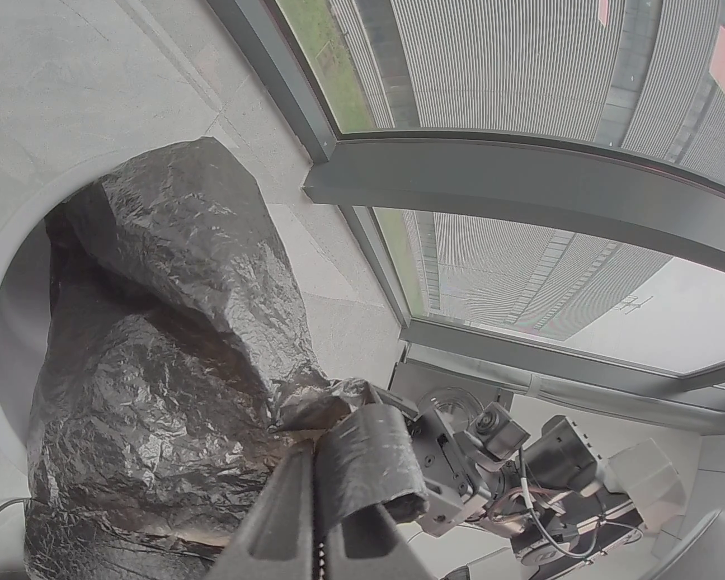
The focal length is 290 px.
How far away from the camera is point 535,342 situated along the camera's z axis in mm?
1769

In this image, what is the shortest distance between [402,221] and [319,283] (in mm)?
434

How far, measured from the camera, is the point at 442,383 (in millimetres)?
2002

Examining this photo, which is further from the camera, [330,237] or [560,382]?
[560,382]

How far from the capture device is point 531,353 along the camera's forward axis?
1.75 metres

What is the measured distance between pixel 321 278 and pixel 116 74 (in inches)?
26.22

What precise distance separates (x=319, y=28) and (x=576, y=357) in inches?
82.09

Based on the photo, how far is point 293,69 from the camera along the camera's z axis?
18.45 inches

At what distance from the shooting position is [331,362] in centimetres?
100.9

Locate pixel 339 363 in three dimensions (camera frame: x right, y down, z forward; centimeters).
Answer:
(-8.3, 27.5, 107.3)

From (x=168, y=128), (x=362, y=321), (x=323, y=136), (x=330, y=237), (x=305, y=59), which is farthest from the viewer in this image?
(x=362, y=321)

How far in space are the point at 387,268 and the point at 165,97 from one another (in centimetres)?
102.8

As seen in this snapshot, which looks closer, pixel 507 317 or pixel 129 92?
pixel 129 92

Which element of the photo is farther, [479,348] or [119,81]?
[479,348]

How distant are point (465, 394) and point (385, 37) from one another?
2.01 meters

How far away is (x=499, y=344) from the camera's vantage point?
1836 mm

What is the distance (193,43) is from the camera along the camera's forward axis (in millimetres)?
307

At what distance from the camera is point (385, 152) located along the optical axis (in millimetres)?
613

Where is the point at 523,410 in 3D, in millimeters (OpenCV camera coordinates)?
(1147, 825, 1853)

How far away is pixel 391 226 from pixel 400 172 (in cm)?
48.9

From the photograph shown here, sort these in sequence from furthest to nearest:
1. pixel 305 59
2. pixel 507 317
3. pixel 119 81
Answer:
pixel 507 317 > pixel 305 59 > pixel 119 81

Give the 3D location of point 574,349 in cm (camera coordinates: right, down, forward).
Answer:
(137.4, 36.5, 166.7)

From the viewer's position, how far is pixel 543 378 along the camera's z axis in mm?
1847
